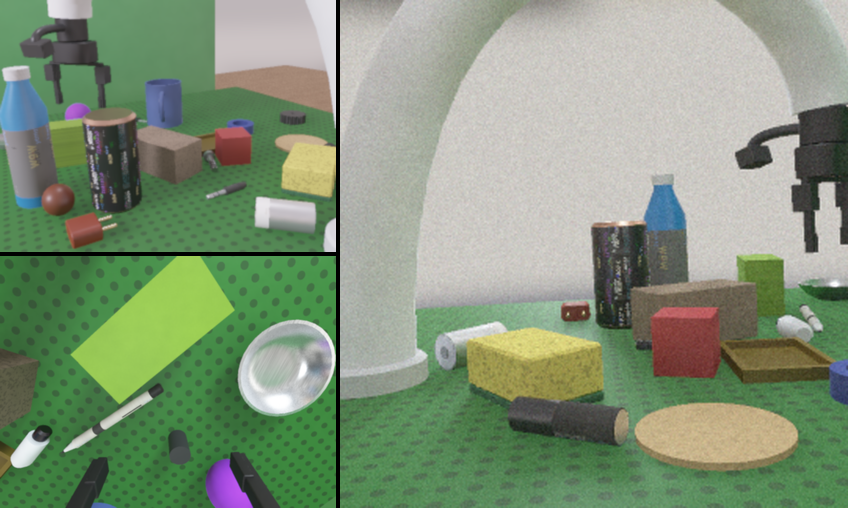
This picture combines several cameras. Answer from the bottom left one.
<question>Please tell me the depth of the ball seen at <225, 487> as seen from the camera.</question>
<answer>17.4cm</answer>
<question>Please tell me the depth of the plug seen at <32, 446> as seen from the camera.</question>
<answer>17.7cm</answer>
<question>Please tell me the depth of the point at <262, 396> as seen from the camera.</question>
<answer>18.9cm</answer>
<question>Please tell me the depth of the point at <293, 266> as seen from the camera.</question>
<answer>16.1cm</answer>
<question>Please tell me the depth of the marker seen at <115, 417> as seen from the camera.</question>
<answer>18.4cm</answer>
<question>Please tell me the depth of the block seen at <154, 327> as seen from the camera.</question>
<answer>10.7cm</answer>
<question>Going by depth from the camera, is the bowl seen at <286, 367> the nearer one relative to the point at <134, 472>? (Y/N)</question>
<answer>Y</answer>
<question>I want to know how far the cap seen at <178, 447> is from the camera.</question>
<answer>17.4cm</answer>
